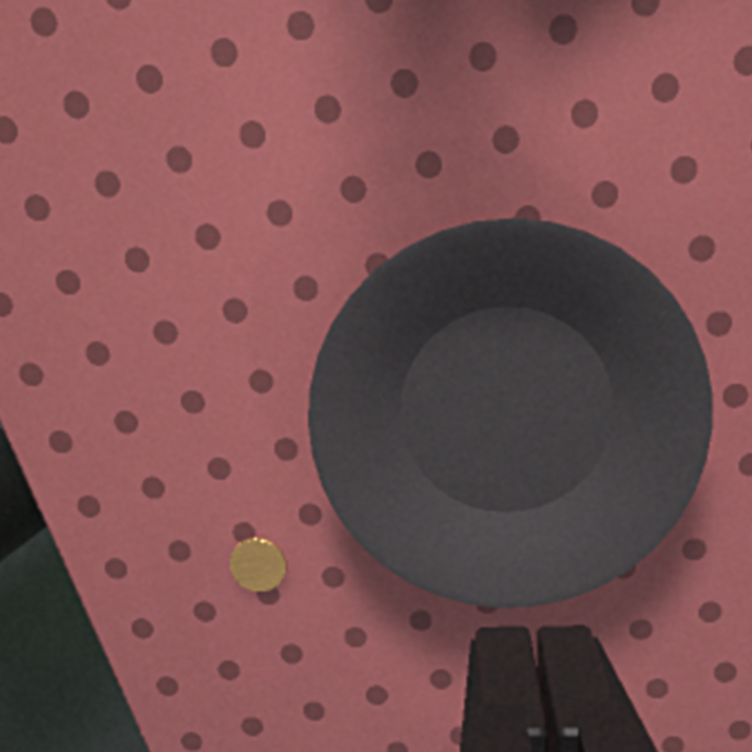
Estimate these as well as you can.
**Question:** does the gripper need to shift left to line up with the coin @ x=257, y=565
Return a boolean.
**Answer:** true

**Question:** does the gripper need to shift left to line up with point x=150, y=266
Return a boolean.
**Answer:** true

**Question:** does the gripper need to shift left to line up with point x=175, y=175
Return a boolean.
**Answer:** true

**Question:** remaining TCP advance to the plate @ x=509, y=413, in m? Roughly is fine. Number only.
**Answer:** 0.18

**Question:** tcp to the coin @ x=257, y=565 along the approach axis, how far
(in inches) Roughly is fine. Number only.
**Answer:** 7

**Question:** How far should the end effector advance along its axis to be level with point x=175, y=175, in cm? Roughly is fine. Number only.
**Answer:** 18

